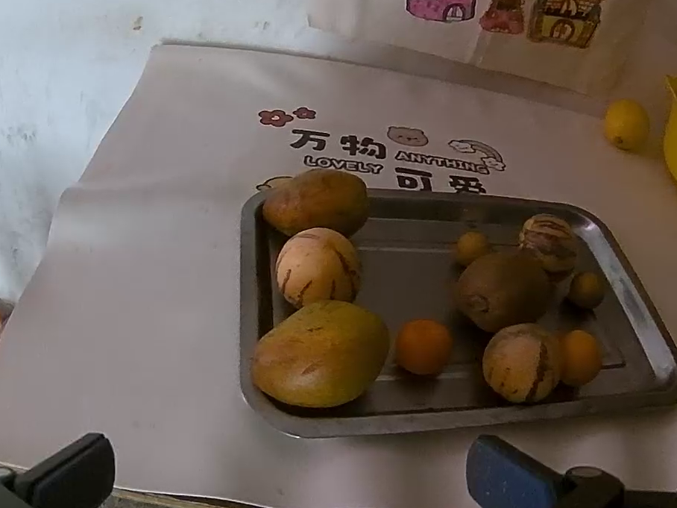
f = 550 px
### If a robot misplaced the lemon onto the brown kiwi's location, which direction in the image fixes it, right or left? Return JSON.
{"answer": "right"}

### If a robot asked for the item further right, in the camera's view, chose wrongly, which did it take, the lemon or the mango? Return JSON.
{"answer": "the mango"}

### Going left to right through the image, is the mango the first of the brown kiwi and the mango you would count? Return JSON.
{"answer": "yes"}

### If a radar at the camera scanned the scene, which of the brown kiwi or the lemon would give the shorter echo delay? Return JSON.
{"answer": "the brown kiwi"}

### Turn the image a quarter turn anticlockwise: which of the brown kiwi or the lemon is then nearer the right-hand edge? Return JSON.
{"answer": "the brown kiwi"}

